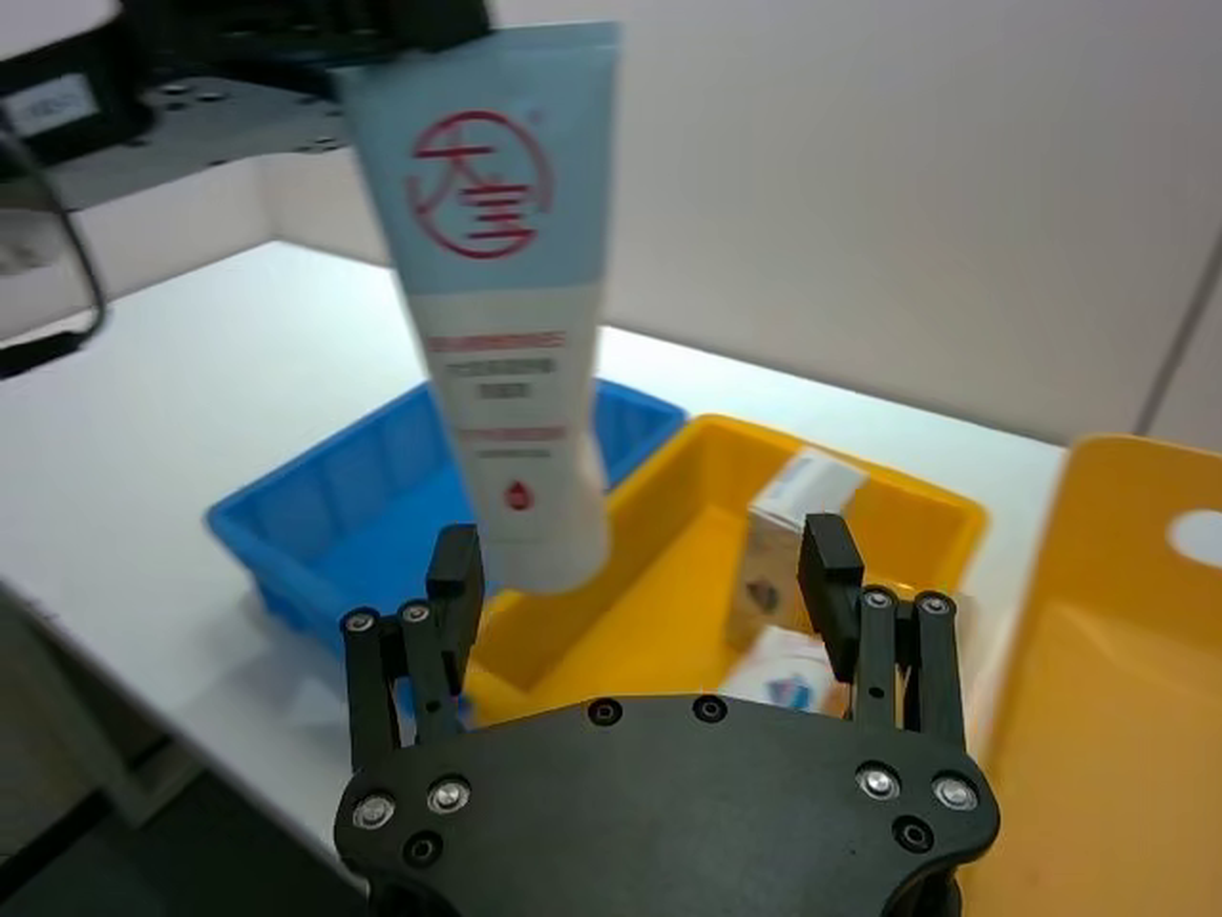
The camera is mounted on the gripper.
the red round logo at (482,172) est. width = 0.04 m
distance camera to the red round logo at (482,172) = 0.18 m
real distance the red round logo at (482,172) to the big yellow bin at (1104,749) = 0.39 m
